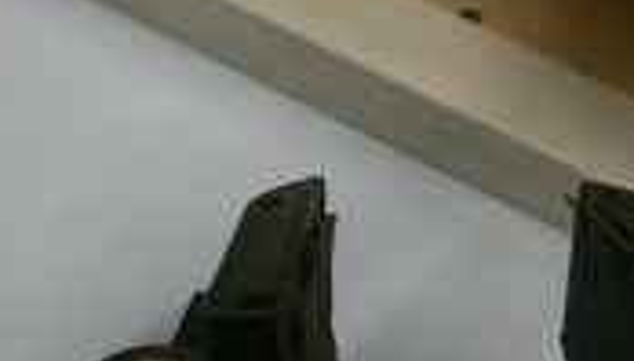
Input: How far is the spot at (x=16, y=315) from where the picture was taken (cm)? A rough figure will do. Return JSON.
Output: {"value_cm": 14}
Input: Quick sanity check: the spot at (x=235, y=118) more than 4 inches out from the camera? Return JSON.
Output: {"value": true}
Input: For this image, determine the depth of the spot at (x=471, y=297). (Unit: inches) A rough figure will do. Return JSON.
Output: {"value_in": 6}
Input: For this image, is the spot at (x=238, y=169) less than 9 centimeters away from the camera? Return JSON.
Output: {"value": false}
